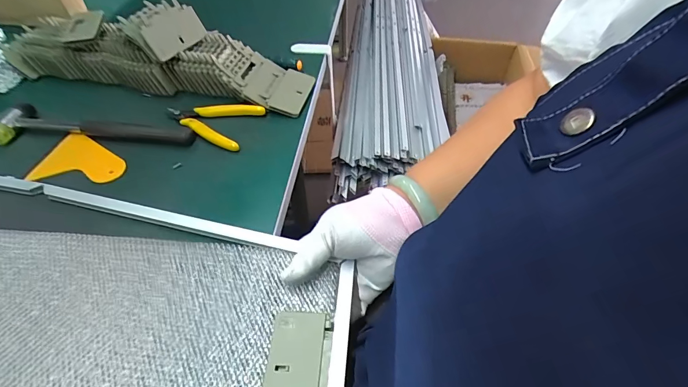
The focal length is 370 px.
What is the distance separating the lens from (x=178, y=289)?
1.040 feet

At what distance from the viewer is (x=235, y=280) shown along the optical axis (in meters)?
0.322

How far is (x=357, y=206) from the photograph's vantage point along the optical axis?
325mm

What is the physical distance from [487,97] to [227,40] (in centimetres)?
77.3

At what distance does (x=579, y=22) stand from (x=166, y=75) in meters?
0.454

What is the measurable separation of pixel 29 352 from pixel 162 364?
4.03 inches

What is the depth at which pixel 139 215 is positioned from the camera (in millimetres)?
358

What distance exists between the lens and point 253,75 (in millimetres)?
488

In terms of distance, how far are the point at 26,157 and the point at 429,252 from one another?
19.96 inches

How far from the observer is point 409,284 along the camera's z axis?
0.235 metres

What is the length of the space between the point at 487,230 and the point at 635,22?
0.401ft

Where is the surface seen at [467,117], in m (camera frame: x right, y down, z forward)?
(0.327, -0.202, 0.980)

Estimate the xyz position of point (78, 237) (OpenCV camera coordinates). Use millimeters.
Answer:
(-246, 40, 342)

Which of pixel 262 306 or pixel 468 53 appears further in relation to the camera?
pixel 468 53

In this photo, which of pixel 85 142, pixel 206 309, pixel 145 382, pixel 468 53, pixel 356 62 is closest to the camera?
pixel 145 382

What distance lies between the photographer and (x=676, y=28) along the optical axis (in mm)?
144

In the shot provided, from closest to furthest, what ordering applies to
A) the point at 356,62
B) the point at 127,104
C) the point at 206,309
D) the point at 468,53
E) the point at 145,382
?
the point at 145,382 → the point at 206,309 → the point at 127,104 → the point at 356,62 → the point at 468,53

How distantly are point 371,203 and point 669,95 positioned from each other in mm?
212

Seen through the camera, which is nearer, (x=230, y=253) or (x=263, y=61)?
(x=230, y=253)

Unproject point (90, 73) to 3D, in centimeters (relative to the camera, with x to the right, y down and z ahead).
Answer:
(-34.8, -16.5, 50.7)

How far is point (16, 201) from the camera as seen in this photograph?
38.7 cm

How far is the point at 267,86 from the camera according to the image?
1.598 feet

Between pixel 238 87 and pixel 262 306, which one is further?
pixel 238 87
